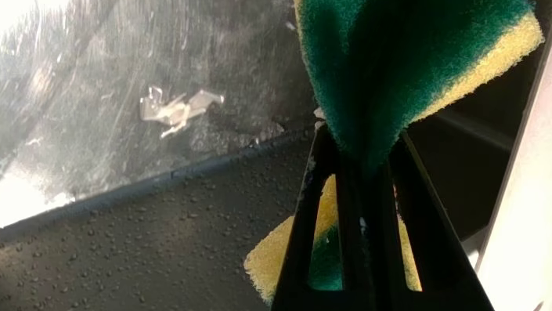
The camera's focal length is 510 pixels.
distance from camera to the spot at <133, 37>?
38.0 centimeters
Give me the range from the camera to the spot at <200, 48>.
41.5 centimeters
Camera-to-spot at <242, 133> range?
47.1 centimeters
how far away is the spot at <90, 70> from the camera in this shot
37.1 centimeters
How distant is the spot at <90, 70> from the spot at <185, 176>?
11.9 centimeters
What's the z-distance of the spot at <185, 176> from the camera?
44.4 centimeters
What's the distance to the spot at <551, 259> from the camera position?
50.6 centimeters
